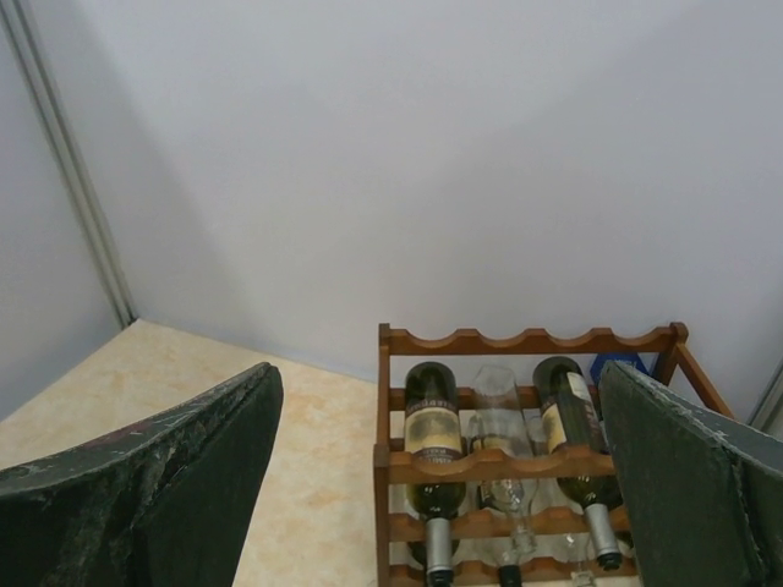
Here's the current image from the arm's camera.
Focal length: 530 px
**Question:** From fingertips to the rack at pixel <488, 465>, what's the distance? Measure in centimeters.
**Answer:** From the end effector fingertips to the rack at pixel <488, 465> it is 43.2 centimeters.

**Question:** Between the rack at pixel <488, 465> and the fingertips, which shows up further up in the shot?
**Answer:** The fingertips are further up in the shot.

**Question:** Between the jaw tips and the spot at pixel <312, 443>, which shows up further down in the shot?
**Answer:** In the shot, the spot at pixel <312, 443> appears further down.

